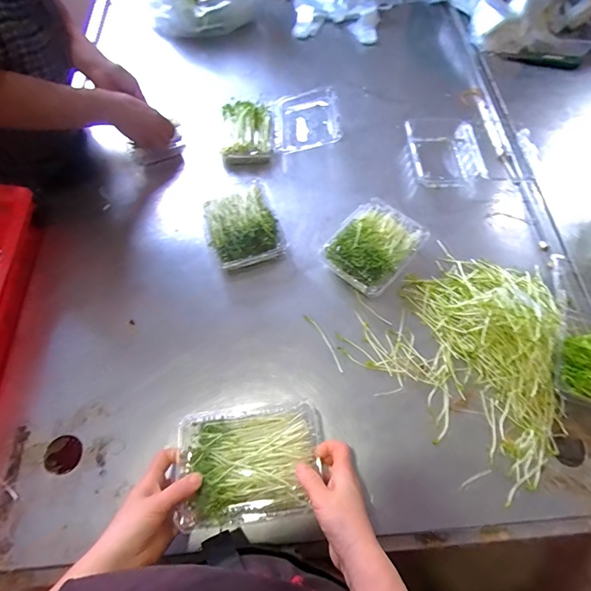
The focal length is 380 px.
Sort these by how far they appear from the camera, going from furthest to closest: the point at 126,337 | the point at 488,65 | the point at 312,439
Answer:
the point at 488,65 > the point at 126,337 > the point at 312,439

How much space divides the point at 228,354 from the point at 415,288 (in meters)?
0.336

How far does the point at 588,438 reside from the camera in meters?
0.561

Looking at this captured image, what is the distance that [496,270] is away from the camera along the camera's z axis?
63.9 cm

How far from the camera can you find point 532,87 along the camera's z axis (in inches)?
36.28

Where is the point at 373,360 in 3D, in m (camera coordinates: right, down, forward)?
(0.125, 0.104, 0.598)

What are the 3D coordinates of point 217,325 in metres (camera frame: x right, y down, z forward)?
(-0.130, 0.049, 0.635)

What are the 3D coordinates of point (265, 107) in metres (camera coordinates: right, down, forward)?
(-0.063, -0.400, 0.798)

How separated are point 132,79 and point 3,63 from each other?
20.0cm

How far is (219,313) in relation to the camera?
64.4 cm

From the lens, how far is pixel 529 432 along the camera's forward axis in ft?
1.808

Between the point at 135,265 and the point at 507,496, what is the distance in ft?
2.315

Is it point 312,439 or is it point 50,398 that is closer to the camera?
point 312,439

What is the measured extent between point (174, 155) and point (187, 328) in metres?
0.399

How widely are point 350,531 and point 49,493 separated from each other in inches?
17.01

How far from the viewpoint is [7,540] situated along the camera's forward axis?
51.4cm

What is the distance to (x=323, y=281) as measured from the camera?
668mm

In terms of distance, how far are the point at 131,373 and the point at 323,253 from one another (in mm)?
364

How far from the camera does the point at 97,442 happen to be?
56.1cm

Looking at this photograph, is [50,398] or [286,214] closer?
[50,398]

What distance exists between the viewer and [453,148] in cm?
79.9

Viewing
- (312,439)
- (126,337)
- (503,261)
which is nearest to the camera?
(312,439)

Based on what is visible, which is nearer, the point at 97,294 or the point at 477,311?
the point at 477,311
